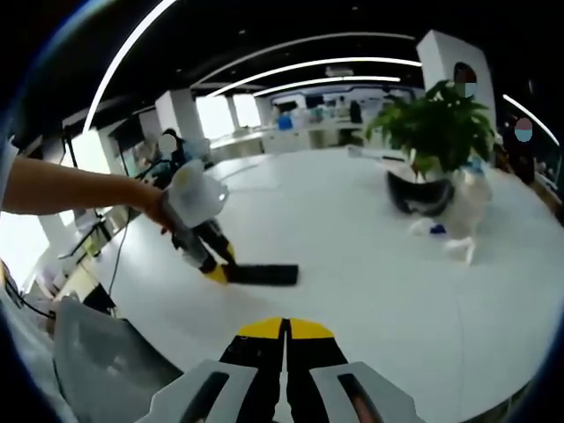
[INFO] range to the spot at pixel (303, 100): 446 centimeters.
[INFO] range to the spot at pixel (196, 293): 30 centimeters.
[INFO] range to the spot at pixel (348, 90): 379 centimeters.
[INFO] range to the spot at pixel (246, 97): 467 centimeters.
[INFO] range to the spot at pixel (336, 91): 395 centimeters.
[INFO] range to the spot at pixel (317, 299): 25 centimeters.
